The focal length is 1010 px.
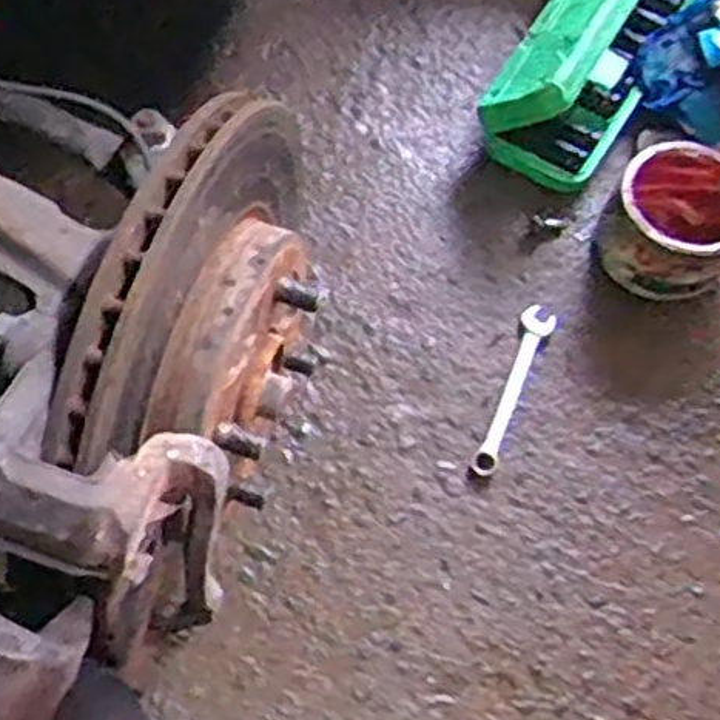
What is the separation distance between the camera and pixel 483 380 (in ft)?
2.609

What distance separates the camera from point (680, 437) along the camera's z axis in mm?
789

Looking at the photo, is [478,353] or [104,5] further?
[478,353]

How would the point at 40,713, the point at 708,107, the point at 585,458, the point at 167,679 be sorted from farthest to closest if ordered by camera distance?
1. the point at 708,107
2. the point at 585,458
3. the point at 167,679
4. the point at 40,713

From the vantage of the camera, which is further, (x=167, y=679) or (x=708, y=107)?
(x=708, y=107)

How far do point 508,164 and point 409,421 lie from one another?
245 millimetres

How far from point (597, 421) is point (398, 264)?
200 millimetres

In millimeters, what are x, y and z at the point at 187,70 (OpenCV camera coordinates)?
(-130, -218, 741)

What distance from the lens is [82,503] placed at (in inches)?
12.51

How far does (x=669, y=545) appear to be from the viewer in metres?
0.758

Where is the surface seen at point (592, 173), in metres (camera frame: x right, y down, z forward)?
(0.192, -0.155, 0.843)

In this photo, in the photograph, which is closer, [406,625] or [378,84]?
[406,625]

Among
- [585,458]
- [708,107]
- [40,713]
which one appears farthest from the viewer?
[708,107]

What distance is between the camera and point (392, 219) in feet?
2.780

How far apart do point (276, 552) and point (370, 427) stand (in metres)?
0.119

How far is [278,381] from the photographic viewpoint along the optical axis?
448 mm

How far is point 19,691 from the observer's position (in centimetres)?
31.7

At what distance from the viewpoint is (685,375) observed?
0.808 meters

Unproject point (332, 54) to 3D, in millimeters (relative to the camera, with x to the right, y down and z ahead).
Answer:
(-25, -278, 905)

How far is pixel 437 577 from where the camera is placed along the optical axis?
73.2 cm

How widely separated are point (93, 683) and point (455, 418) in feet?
1.477

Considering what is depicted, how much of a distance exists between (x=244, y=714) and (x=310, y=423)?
211 mm

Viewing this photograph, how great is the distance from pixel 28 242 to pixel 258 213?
113mm
